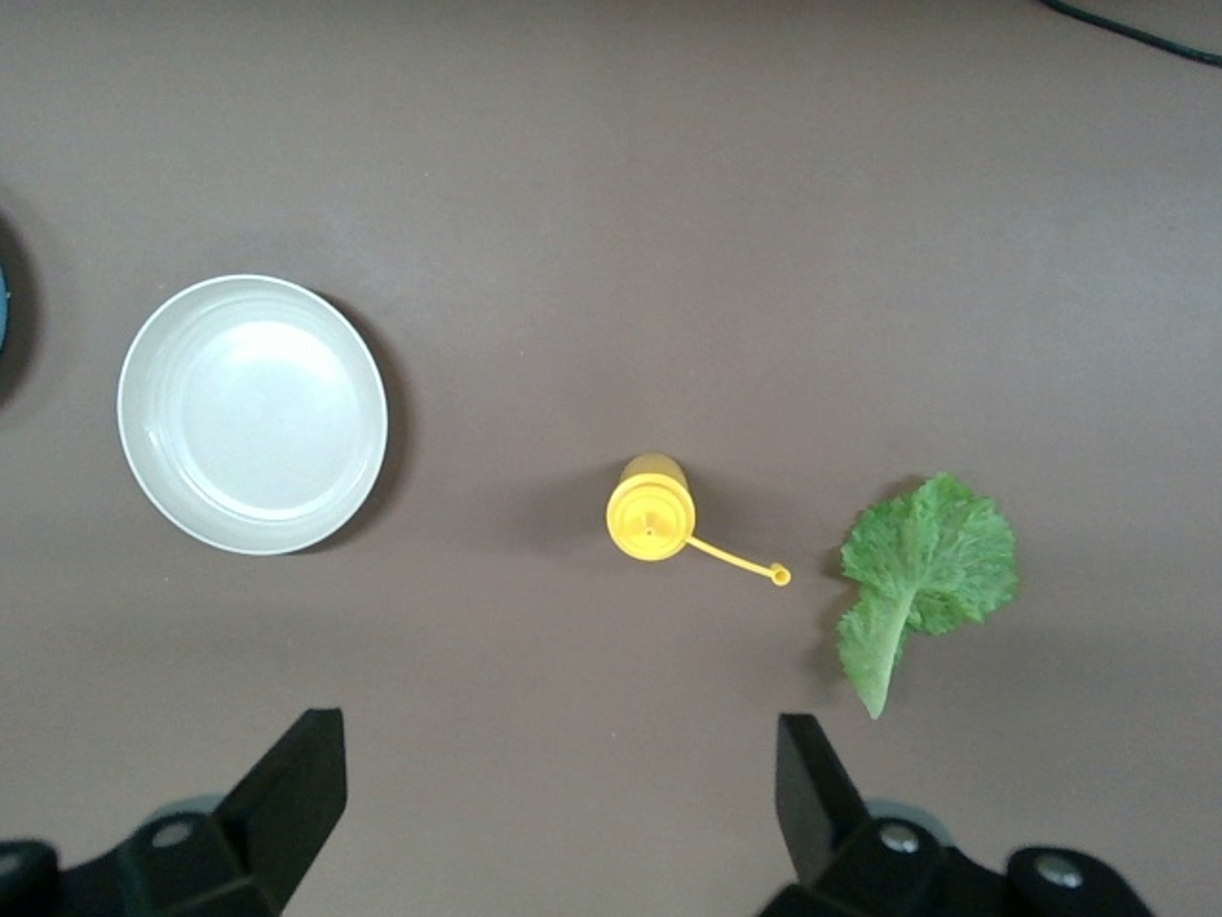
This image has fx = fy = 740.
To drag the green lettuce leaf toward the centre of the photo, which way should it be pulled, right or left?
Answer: Left.
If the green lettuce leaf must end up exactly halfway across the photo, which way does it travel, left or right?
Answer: Left.
